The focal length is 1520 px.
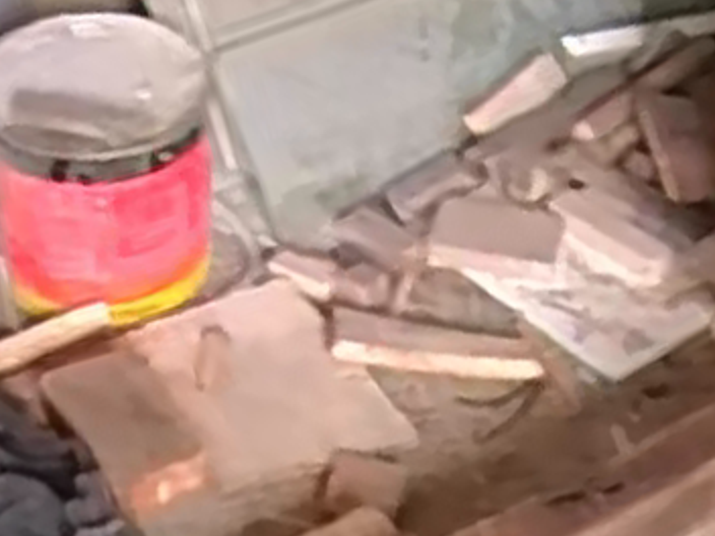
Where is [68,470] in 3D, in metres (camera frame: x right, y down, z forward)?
(-0.164, 0.114, 0.903)

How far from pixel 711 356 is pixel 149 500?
0.403 metres

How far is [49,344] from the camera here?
3.395ft

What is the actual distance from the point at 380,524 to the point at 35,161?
31.5 centimetres

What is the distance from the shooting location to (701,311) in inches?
43.02

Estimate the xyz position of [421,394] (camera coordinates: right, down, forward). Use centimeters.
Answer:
(4.3, 8.4, 102.0)

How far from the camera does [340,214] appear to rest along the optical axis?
1.144 meters

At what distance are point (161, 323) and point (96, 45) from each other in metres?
0.194

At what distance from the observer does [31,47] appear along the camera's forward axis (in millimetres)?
1059

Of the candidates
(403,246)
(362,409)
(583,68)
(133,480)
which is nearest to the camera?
(133,480)

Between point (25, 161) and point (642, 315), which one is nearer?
point (25, 161)

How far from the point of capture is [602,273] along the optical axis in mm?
1125

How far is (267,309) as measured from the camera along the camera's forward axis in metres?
1.089

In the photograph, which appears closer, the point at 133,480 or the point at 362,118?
the point at 133,480

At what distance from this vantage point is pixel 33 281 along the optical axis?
1.060 metres

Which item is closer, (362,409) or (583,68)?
(362,409)

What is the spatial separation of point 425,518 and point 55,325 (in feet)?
0.930

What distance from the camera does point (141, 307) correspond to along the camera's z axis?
3.570 ft

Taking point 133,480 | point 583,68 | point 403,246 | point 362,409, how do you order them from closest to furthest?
point 133,480 → point 362,409 → point 403,246 → point 583,68

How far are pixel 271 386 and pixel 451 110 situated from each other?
1.013 ft

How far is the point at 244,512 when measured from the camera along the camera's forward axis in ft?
3.108

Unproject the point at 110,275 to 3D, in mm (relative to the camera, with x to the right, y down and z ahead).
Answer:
(-165, 4, 1054)

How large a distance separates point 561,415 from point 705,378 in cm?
11.0
